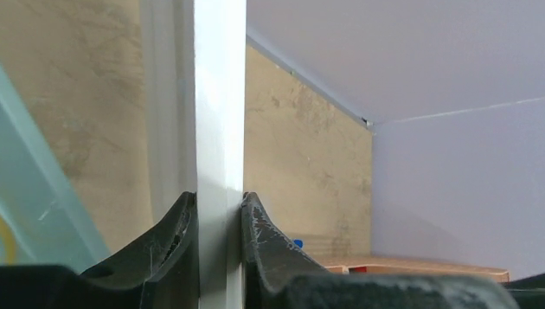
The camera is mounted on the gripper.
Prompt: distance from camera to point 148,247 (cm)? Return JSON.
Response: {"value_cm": 8.6}

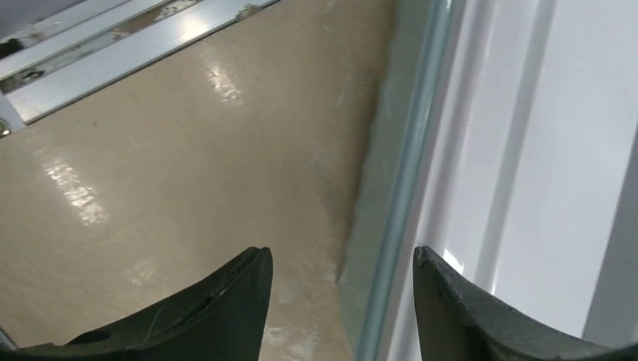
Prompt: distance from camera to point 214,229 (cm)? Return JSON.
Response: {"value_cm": 30.9}

